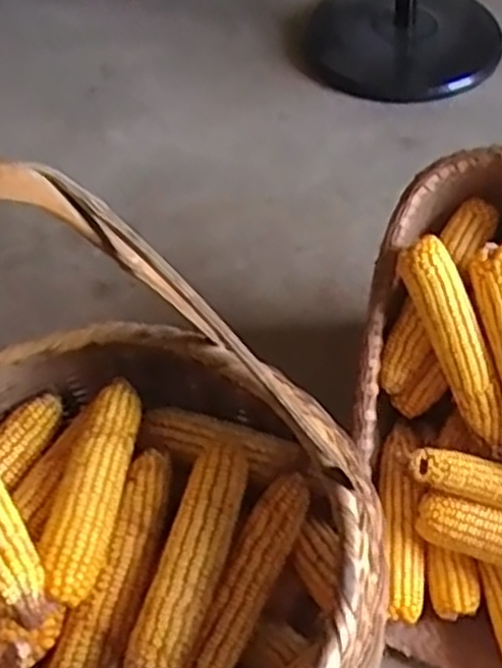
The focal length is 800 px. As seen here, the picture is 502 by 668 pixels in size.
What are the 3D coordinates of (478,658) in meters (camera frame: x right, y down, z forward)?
(0.228, 0.321, 0.801)

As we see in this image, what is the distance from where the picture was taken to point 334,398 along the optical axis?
1092mm

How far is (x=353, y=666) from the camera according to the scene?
0.560 metres

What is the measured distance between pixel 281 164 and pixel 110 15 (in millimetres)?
424

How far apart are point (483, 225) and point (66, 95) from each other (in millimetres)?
723

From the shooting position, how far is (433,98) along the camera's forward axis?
4.078 feet

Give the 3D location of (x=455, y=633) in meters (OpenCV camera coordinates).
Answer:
(0.208, 0.301, 0.813)

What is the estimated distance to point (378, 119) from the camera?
3.969 feet

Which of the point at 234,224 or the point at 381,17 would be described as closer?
the point at 234,224

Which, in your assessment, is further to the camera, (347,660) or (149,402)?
(149,402)

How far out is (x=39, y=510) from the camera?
0.713m

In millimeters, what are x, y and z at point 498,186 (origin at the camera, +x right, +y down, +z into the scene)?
(268, -159, 828)

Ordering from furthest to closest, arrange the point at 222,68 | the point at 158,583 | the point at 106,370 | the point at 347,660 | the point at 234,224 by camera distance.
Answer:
the point at 222,68, the point at 234,224, the point at 106,370, the point at 158,583, the point at 347,660

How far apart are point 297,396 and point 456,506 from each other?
0.227m

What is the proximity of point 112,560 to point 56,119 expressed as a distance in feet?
2.472

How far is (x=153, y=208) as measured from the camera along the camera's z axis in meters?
1.178

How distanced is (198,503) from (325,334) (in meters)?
0.429

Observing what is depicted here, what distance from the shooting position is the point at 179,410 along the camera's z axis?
809 mm

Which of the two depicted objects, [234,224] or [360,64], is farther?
[360,64]

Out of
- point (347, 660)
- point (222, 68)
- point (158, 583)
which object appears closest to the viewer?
point (347, 660)

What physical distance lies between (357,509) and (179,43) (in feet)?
3.283

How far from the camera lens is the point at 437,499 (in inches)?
30.75

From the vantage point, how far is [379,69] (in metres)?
1.394
